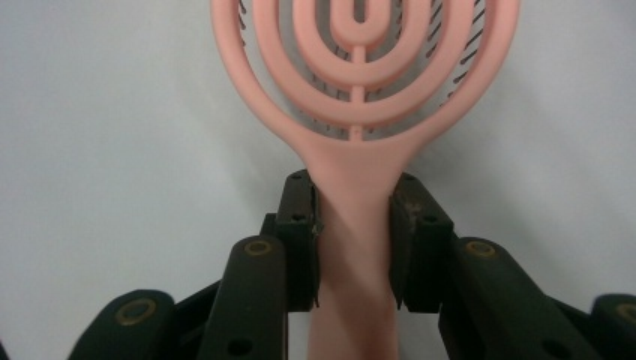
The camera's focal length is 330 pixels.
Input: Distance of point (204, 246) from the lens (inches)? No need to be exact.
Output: Approximately 5 inches.
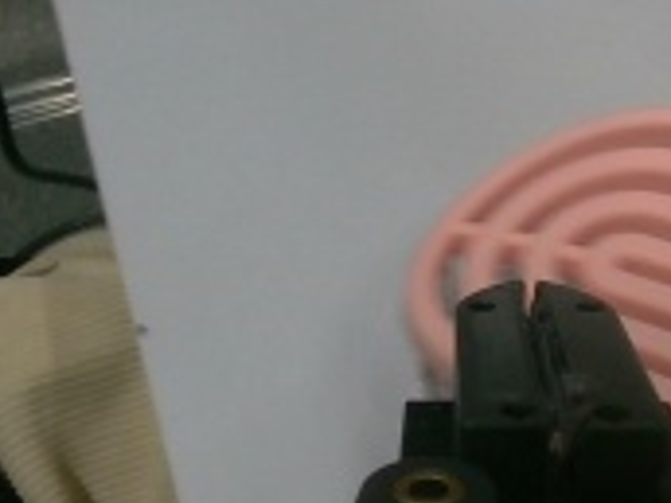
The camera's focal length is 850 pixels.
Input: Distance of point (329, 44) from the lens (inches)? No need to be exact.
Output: Approximately 9 inches.
